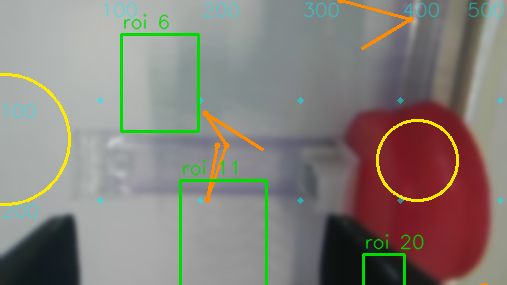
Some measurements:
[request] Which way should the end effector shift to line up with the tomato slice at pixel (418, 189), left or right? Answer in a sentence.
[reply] In the photo, the tomato slice at pixel (418, 189) is found to the right of the gripper.
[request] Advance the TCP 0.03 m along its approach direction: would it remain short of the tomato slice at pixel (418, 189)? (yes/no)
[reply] yes
